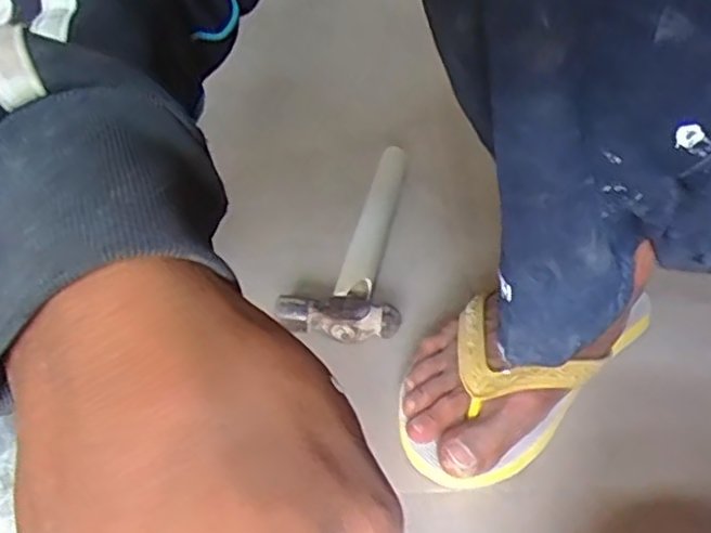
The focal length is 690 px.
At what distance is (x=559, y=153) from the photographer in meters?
0.237

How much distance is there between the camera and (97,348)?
126 mm

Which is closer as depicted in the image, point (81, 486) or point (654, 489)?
point (81, 486)

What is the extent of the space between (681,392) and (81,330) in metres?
0.457

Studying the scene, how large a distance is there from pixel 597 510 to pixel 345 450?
327mm

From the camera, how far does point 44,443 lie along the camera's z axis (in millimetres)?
128

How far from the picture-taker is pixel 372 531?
121 mm

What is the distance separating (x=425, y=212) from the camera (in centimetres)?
63.7

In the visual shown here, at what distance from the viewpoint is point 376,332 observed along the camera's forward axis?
1.634 feet

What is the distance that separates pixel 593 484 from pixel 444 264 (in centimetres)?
22.1

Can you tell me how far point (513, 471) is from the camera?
1.361 feet

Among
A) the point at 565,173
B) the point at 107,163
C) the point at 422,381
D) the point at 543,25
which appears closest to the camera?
the point at 107,163

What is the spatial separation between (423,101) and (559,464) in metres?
0.668

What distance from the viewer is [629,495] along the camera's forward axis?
412 millimetres

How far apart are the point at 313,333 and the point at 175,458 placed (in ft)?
1.277

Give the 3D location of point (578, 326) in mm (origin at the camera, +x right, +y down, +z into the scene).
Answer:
(108, 29, 335)

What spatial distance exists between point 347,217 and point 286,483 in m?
0.739

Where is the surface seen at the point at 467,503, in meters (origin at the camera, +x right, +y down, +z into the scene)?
(0.065, 0.137, 0.401)

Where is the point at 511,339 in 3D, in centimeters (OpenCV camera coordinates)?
(7.7, 3.6, 34.3)

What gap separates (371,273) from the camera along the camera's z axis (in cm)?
54.4

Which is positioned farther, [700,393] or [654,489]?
[700,393]

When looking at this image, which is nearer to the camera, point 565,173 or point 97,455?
point 97,455

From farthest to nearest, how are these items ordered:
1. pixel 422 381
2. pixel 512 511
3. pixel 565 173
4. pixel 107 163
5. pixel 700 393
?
pixel 700 393 → pixel 422 381 → pixel 512 511 → pixel 565 173 → pixel 107 163
